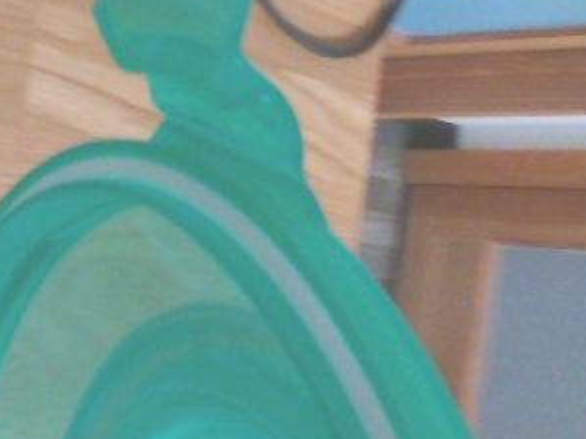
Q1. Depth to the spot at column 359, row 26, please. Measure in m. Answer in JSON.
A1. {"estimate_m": 0.632}

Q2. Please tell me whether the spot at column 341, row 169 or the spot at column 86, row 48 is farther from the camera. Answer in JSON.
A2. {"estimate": "spot at column 341, row 169"}

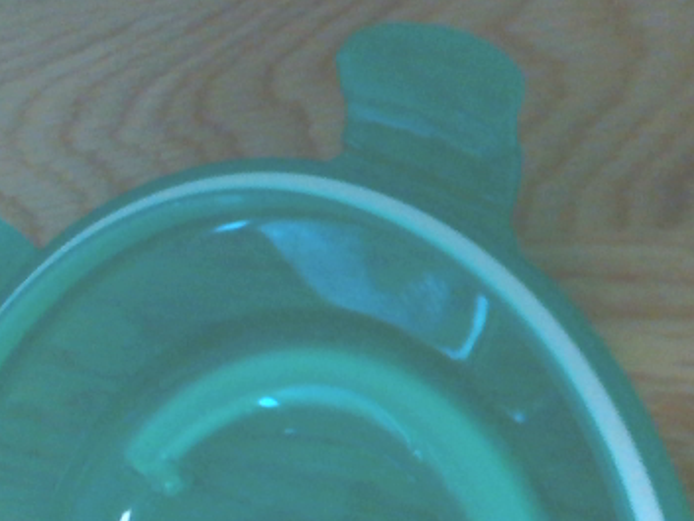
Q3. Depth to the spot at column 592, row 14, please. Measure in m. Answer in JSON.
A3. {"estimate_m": 0.201}

